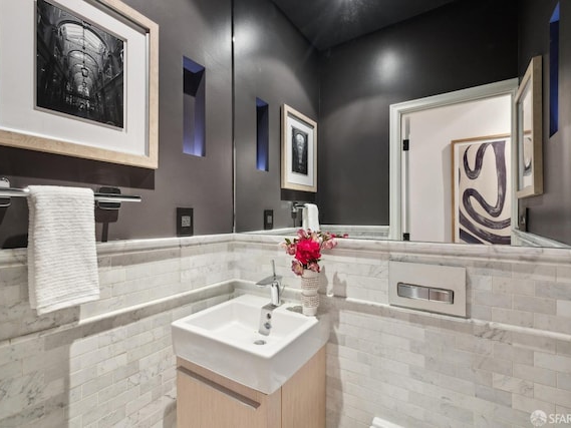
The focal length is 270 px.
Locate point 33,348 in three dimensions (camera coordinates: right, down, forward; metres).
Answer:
(-0.81, 0.43, 0.85)

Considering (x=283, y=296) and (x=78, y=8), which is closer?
(x=78, y=8)

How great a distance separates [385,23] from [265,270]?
50.7 inches

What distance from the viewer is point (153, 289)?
3.92 ft

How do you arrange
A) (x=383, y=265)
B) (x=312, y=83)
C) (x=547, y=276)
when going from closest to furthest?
1. (x=547, y=276)
2. (x=383, y=265)
3. (x=312, y=83)

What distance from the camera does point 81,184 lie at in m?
0.99

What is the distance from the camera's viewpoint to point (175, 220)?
4.26 ft

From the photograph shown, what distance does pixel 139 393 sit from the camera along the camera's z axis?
3.73 feet

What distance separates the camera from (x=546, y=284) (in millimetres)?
881

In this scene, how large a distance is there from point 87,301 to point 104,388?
0.40 meters

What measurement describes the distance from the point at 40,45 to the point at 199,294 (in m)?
1.16

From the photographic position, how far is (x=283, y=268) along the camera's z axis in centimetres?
140

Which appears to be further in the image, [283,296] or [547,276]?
[283,296]

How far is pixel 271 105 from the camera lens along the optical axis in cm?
156

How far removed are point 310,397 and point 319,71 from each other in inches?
57.7

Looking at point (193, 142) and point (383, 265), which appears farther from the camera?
point (193, 142)

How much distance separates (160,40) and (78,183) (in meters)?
0.75

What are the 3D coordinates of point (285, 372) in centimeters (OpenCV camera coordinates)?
(0, 55, 95)

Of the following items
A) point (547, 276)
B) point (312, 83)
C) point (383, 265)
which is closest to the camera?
point (547, 276)

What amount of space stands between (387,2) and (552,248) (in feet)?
3.73

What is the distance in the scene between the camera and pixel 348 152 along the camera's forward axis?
4.18 ft

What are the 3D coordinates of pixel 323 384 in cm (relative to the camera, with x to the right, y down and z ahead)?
(17, 77, 124)

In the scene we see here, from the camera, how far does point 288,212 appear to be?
145cm
